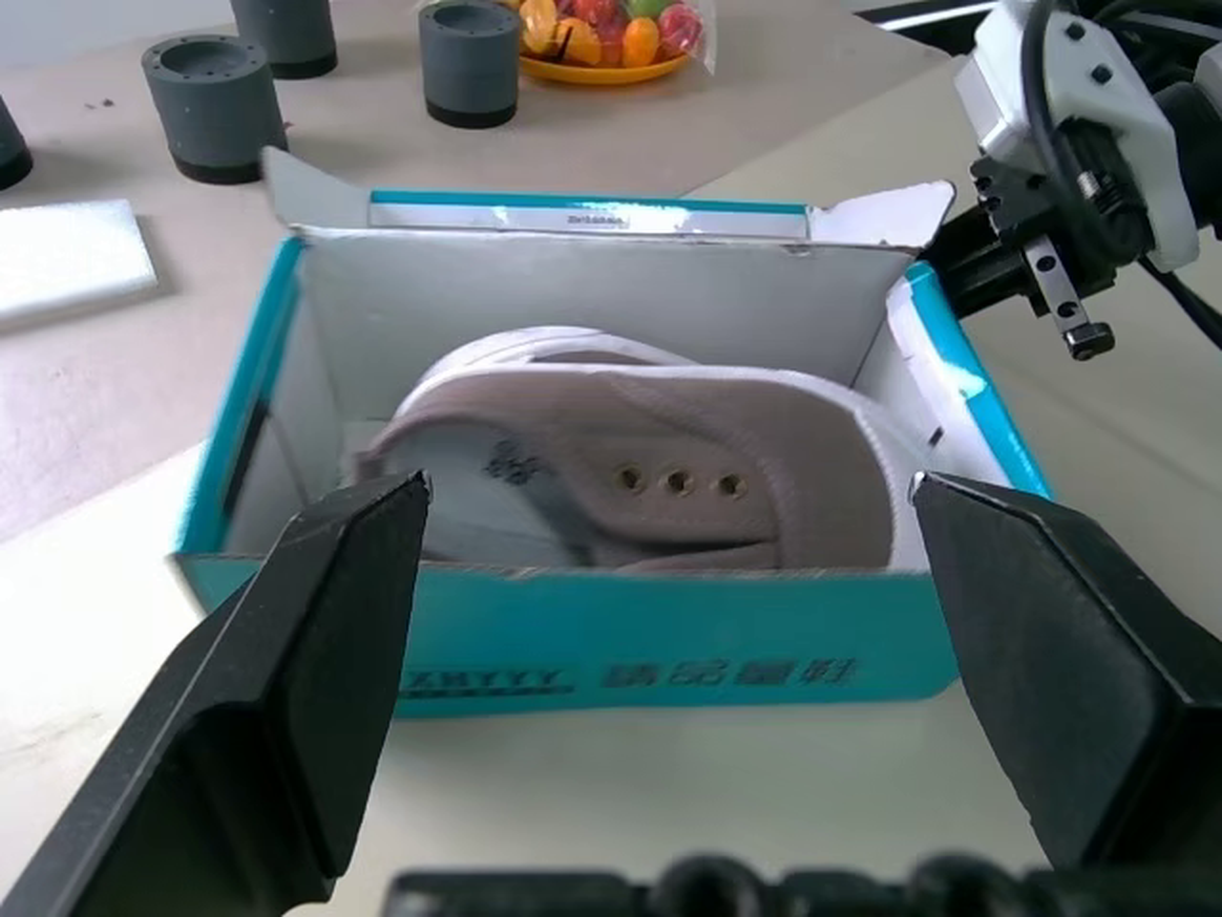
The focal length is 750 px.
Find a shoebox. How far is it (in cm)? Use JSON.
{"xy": [388, 277], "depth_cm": 23.3}
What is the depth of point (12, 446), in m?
0.249
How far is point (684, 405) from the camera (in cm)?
19.3
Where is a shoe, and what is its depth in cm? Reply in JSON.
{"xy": [631, 467], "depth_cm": 19.5}
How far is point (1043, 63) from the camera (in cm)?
19.7
